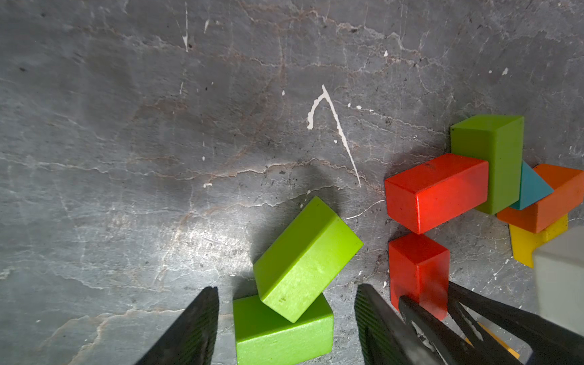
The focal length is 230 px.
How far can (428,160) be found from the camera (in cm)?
17.4

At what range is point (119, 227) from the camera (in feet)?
0.388

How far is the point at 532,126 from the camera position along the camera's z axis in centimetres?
20.1

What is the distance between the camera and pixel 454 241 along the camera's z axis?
20.8cm

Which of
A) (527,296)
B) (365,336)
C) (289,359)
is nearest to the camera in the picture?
(365,336)

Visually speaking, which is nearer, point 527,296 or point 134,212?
point 134,212

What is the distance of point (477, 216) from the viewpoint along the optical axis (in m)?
0.209

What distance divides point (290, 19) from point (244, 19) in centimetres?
2.4

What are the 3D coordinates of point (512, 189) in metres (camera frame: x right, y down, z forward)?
(0.158, 0.005, 0.165)

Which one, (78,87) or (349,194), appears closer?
(78,87)

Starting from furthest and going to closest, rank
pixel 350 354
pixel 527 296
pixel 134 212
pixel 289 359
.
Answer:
pixel 527 296, pixel 350 354, pixel 289 359, pixel 134 212

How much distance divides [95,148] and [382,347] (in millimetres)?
141

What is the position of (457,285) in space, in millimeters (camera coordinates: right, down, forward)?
(122, 71, 171)

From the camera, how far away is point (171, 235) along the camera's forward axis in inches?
5.04

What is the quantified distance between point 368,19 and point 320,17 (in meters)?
0.031

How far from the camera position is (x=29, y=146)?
0.322ft

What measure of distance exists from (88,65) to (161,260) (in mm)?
98

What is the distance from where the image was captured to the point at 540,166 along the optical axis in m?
0.213

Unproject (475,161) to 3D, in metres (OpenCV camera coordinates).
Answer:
(0.122, -0.013, 0.152)

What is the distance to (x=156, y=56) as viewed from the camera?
10.4cm

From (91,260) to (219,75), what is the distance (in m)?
0.114

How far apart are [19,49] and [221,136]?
0.086 m

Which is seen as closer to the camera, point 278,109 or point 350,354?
point 278,109
